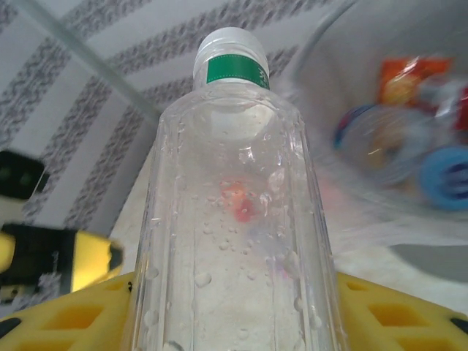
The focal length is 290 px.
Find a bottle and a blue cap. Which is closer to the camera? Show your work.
Bottle: pixel (236, 273), depth ≈ 7.3 cm
Blue cap: pixel (444, 168), depth ≈ 14.8 cm
Depths: 7.3 < 14.8
Answer: bottle
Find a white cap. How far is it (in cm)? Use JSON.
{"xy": [236, 36], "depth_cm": 15.3}
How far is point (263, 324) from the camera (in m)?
0.066
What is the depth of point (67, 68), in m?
0.765
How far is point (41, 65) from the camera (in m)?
0.716
